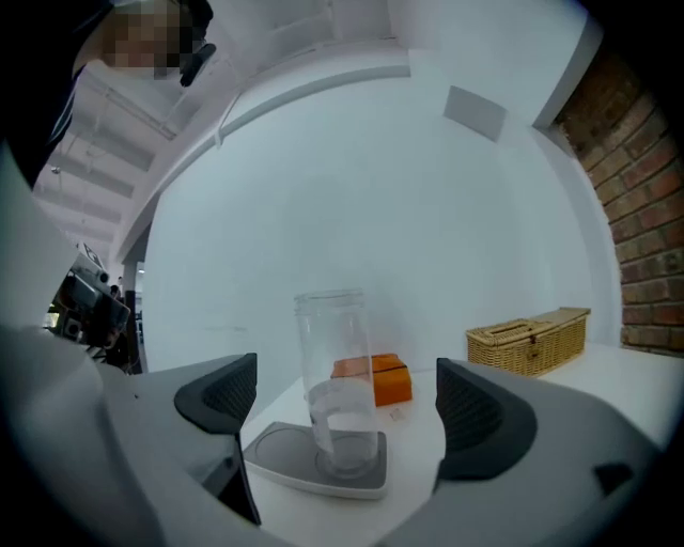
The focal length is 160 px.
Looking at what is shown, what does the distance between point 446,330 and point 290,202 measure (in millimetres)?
615

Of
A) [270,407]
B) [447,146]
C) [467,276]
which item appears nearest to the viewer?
[270,407]

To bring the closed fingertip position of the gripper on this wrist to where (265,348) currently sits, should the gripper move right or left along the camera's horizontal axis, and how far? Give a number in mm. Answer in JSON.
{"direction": "left", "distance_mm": 243}

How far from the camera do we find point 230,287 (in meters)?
0.535

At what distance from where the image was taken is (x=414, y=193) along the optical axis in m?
0.420

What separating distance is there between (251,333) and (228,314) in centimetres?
13.7

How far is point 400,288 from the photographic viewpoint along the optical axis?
1.313 ft

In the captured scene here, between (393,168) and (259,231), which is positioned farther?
(259,231)

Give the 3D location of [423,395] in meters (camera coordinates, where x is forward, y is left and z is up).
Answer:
(0.259, -0.162, -0.240)

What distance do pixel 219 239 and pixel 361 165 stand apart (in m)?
0.637

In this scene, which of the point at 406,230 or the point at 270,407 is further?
the point at 406,230

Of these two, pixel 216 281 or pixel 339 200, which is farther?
pixel 216 281

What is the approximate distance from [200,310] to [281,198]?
0.598 m

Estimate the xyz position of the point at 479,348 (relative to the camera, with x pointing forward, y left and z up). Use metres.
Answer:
(0.251, -0.275, -0.147)

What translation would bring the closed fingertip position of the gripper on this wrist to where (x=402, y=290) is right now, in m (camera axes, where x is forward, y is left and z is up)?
(0.292, -0.160, 0.017)

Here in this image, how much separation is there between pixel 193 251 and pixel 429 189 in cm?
102.9

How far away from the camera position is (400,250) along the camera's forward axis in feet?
1.351

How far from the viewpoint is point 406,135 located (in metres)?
0.447

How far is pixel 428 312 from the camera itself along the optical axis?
37.6 cm

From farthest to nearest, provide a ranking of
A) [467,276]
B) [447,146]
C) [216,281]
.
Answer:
1. [216,281]
2. [447,146]
3. [467,276]

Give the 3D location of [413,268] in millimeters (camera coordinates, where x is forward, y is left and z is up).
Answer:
(399, -182, 19)

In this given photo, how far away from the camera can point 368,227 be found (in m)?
0.440

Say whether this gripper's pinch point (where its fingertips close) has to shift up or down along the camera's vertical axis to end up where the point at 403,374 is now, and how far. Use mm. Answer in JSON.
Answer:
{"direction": "down", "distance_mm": 136}

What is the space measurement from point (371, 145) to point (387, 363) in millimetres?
660

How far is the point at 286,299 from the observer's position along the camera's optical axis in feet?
1.545

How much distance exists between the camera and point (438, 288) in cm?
37.7

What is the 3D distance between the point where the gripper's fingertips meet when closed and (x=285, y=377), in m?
0.457
